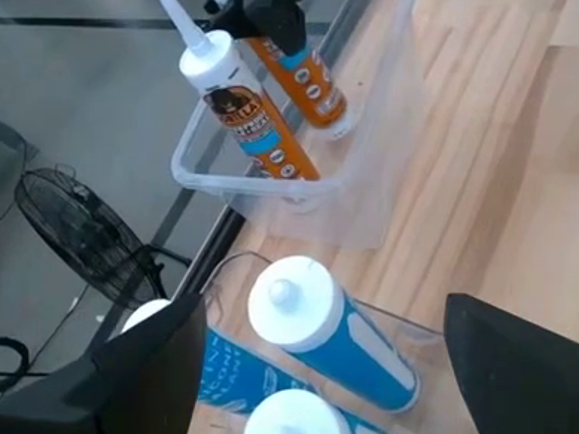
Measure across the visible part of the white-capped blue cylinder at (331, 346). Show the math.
Actual size ≈ 4.2 cm
Edge pixels: (317, 371), (356, 306)
Apparent size = sqrt((356 - 317)^2 + (371 - 306)^2) = 76 px
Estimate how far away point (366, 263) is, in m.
0.483
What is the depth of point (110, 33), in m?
2.911
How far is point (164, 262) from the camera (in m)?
1.801
